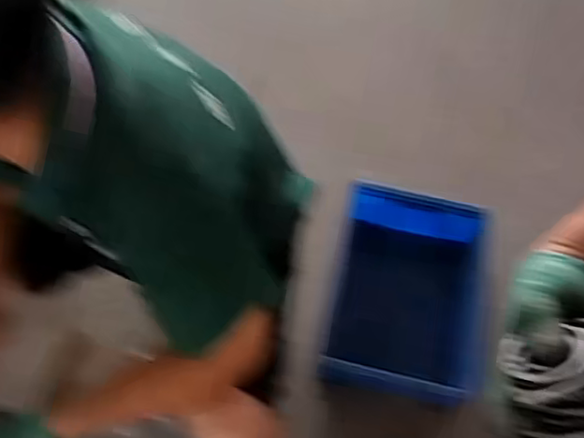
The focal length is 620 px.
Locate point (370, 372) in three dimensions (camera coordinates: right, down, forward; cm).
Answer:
(13.9, 27.0, 113.5)

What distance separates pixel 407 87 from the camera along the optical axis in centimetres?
194.5

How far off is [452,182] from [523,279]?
158.4cm

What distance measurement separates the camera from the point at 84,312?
1328 millimetres

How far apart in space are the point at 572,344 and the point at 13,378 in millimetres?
1102

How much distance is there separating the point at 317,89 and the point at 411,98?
296 millimetres

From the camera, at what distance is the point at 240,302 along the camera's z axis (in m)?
0.75

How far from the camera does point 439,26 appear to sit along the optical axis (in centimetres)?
192.0

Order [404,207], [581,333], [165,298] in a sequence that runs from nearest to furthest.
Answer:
[581,333], [165,298], [404,207]

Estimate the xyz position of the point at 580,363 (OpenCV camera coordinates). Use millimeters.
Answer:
(166, 82, 368)

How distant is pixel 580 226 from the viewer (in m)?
0.46

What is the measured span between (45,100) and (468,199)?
1.63 m

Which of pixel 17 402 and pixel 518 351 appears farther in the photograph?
pixel 17 402

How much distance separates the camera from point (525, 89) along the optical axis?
189.7 cm

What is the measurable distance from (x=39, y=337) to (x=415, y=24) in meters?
1.40

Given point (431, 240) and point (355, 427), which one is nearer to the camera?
point (355, 427)

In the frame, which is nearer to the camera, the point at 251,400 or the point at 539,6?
the point at 251,400

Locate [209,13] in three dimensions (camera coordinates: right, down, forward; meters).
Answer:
(-0.252, -0.625, 1.845)

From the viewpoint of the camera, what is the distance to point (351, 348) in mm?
1141

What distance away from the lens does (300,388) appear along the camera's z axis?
45.47 inches

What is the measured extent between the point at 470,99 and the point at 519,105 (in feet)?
0.49

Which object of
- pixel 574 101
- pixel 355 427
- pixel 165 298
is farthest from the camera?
pixel 574 101

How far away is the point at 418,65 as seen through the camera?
194.3cm
